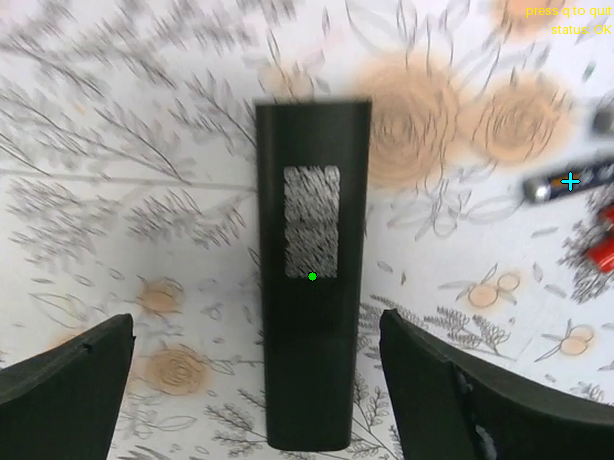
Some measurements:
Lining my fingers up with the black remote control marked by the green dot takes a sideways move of 2.1 cm to the right.
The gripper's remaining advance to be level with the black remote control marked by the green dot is 2.2 cm.
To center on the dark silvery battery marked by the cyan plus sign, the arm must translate right.
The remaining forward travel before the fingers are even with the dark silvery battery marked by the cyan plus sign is 4.0 cm.
